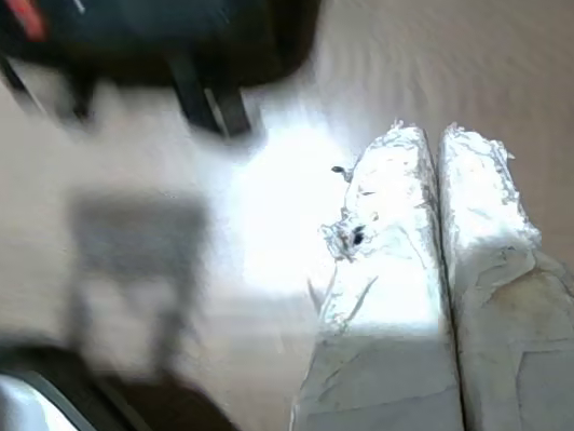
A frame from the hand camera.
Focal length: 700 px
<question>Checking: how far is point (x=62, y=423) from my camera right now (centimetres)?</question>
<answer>Depth: 42.0 cm.</answer>
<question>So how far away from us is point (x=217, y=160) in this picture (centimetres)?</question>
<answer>That's 68.9 cm.</answer>
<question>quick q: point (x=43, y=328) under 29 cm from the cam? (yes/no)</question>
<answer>no</answer>
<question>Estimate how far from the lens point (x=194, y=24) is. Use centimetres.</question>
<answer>I'd say 55.6 cm.</answer>
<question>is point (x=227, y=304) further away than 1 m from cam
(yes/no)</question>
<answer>no</answer>
